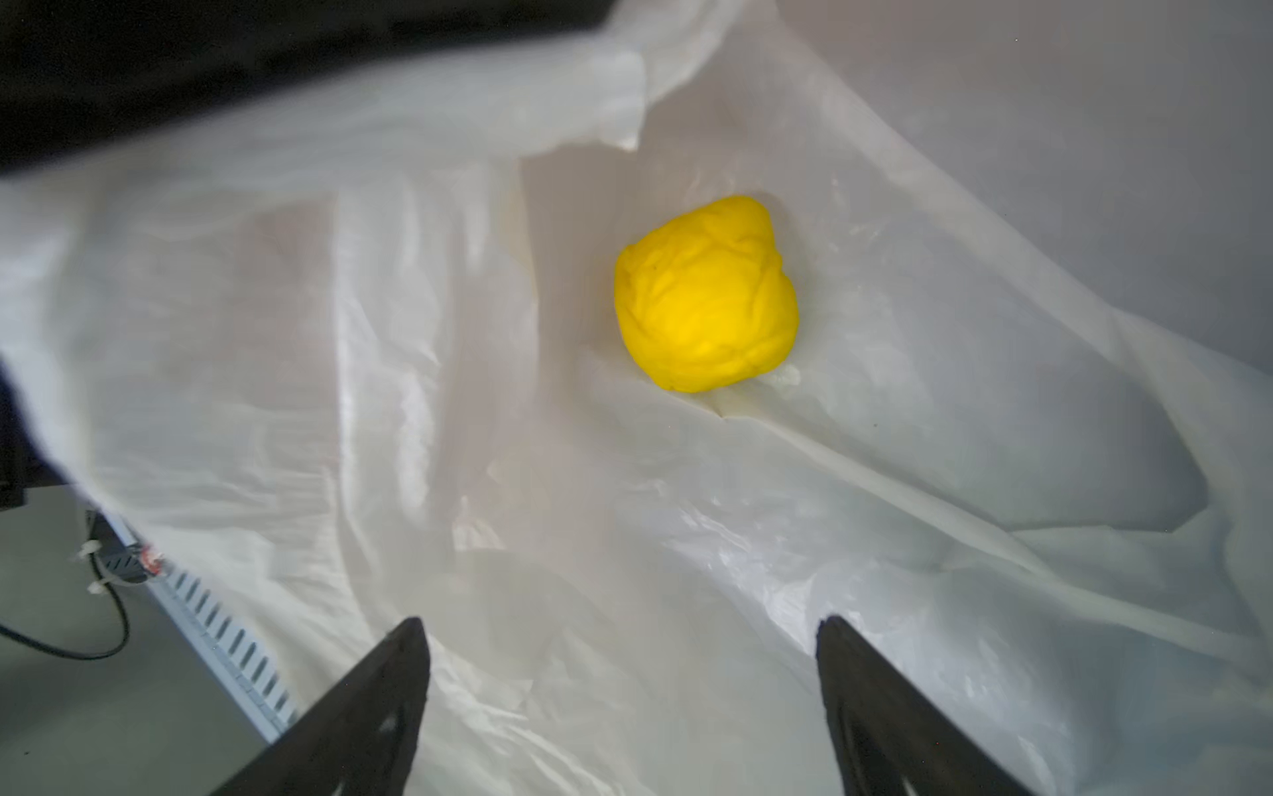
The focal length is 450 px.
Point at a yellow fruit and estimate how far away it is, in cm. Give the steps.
Position in the image: (705, 294)
Endpoints: (620, 327), (783, 272)
Apparent size = √((783 - 620)² + (327 - 272)²) = 172 px
Actual size ≈ 6.0 cm
Distance = focal length · actual size / apparent size = 450 · 6.0 / 172 = 15.7 cm
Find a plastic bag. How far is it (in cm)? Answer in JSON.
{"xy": [731, 518], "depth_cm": 20.4}
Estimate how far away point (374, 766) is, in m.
0.080
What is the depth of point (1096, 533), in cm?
17.2
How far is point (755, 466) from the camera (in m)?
0.203
